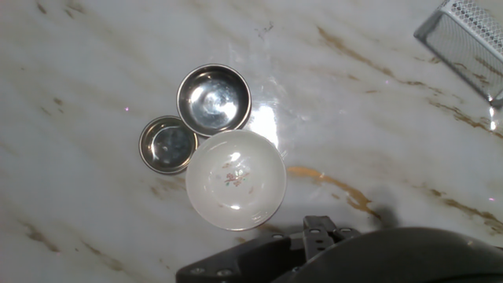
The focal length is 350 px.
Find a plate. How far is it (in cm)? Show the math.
Location: (236, 171)
Opposite edges: (186, 180), (285, 180)
Span in the image = 285 - 186 = 99 px
Actual span: about 10.3 cm
Depth = focal length * actual span / span in the image = 350 * 10.3 / 99 = 36.4 cm
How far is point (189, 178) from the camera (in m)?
0.368
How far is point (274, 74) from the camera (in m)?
0.388
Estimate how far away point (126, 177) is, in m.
0.380
